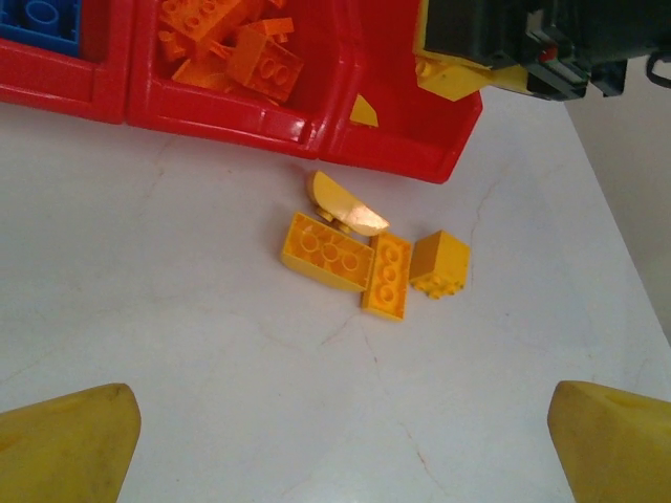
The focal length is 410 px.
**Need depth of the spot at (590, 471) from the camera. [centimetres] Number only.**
8.0

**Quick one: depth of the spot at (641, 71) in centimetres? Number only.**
55.2

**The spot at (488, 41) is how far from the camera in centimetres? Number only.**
19.8

